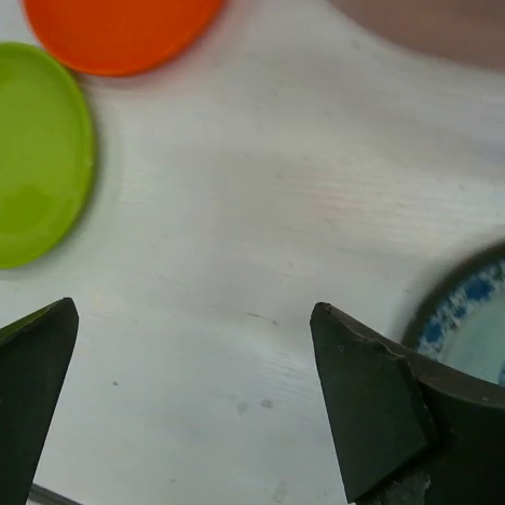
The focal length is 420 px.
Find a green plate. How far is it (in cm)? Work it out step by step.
Pixel: (5, 137)
Opposite edges: (4, 43), (4, 268)
Span in pixels = 268 - 43 = 225 px
Physical span ≈ 14.9 cm
Distance = focal length * physical span / span in pixels = 420 * 14.9 / 225 = 27.8 cm
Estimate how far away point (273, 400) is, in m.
0.242
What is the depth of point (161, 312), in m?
0.262
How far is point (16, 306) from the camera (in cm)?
29.9
